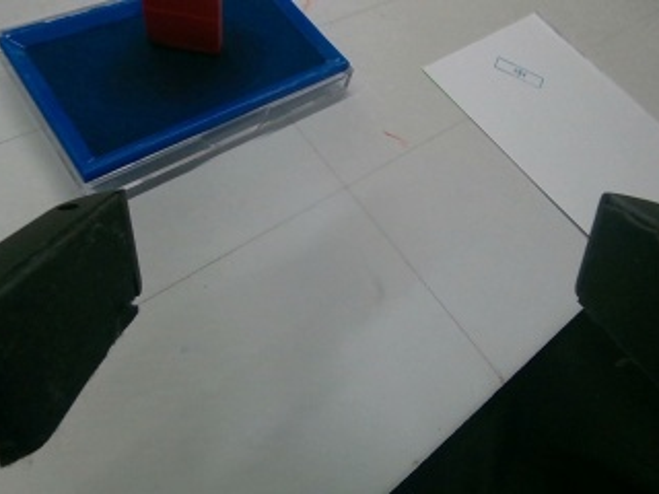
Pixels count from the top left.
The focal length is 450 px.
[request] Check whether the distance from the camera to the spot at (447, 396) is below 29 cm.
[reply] yep
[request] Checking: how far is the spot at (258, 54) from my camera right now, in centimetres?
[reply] 21.3 cm from the camera.
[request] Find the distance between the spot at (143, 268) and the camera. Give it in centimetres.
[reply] Estimated at 17.2 cm.
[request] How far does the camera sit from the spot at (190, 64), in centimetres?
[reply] The camera is 20.2 cm from the spot at (190, 64).
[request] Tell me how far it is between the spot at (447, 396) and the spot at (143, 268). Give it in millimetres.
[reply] Somewhere around 128 mm.
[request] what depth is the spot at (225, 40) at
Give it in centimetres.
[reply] 21.3 cm from the camera.
